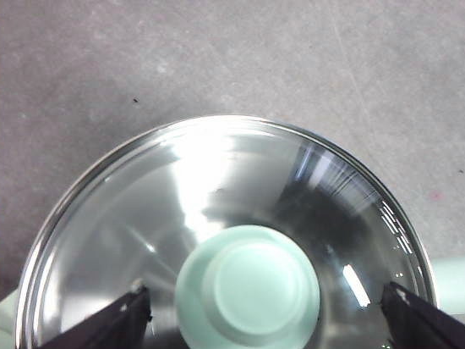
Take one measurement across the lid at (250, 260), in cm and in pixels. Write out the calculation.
Actual size ≈ 15.8 cm
Edge pixels: (28, 259), (427, 262)
Size in pixels = √((427 - 28)² + (262 - 259)²) = 399 px
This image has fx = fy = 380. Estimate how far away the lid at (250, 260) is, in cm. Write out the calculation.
Distance from the camera = focal length × actual size / size in pixels = 380 × 15.8 / 399 = 15.0 cm
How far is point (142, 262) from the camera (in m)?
0.16
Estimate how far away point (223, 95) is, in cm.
34.1
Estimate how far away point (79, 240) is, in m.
0.15
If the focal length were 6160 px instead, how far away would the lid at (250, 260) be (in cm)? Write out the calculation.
Distance from the camera = focal length × actual size / size in pixels = 6160 × 15.8 / 399 = 243.9 cm
